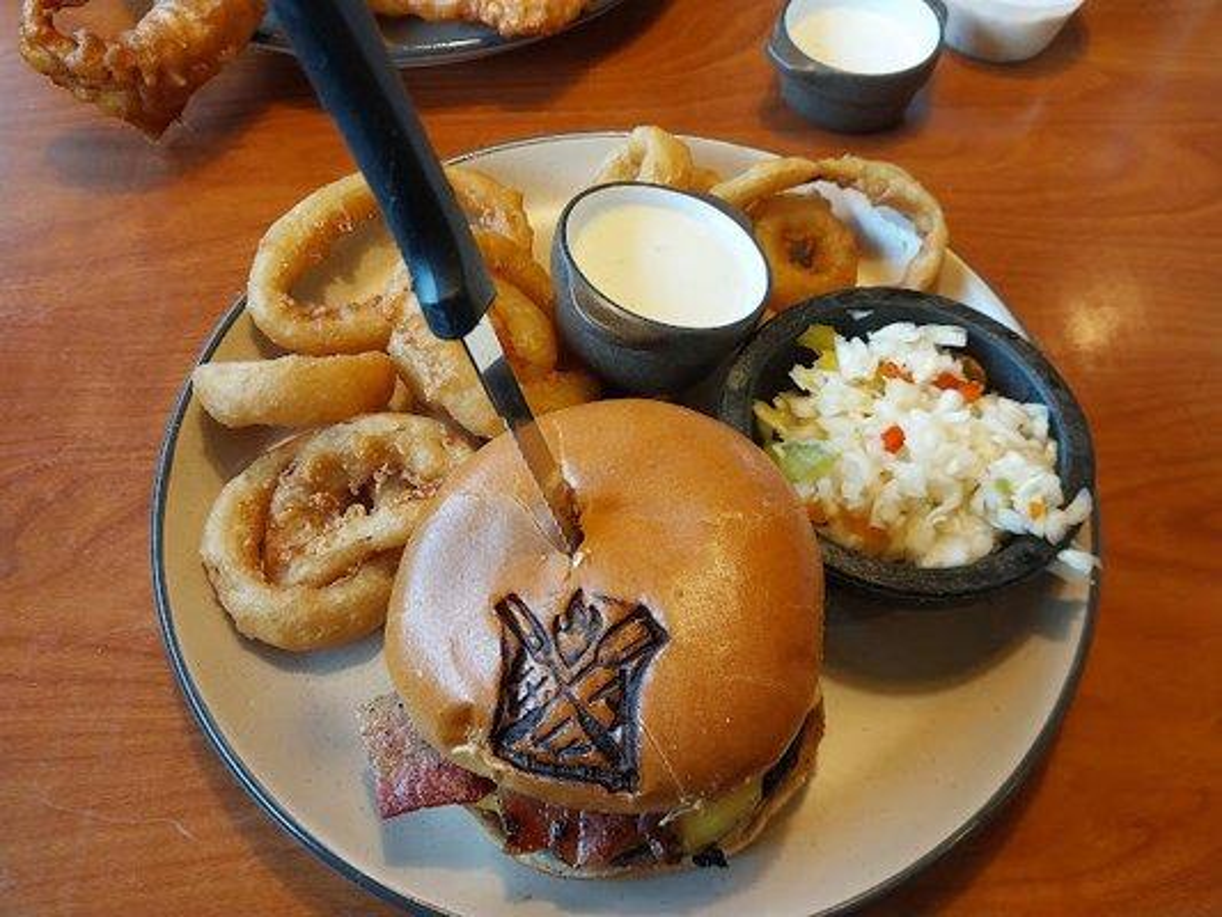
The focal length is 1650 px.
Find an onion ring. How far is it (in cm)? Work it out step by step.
Pixel: (326, 232)
Endpoints: (248, 306), (519, 193)
Apparent size = sqrt((519 - 248)^2 + (306 - 193)^2) = 294 px
True size ≈ 9.3 cm
Depth = focal length * true size / apparent size = 1650 * 9.3 / 294 = 52.2 cm
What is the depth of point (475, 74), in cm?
62.8
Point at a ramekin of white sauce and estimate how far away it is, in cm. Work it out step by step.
Pixel: (654, 283)
Endpoints: (553, 244), (755, 322)
Apparent size = sqrt((755 - 553)^2 + (322 - 244)^2) = 217 px
True size ≈ 6.6 cm
Depth = focal length * true size / apparent size = 1650 * 6.6 / 217 = 50.2 cm
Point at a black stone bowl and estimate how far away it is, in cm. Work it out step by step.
Pixel: (1005, 379)
Endpoints: (789, 310), (1060, 549)
Apparent size = sqrt((1060 - 789)^2 + (549 - 310)^2) = 361 px
True size ≈ 10.7 cm
Depth = focal length * true size / apparent size = 1650 * 10.7 / 361 = 48.9 cm
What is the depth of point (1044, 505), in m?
0.464
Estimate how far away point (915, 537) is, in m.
0.471
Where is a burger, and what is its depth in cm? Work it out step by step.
Pixel: (606, 647)
Endpoints: (473, 812), (762, 455)
Apparent size = sqrt((762 - 473)^2 + (812 - 455)^2) = 459 px
True size ≈ 11.3 cm
Depth = focal length * true size / apparent size = 1650 * 11.3 / 459 = 40.6 cm
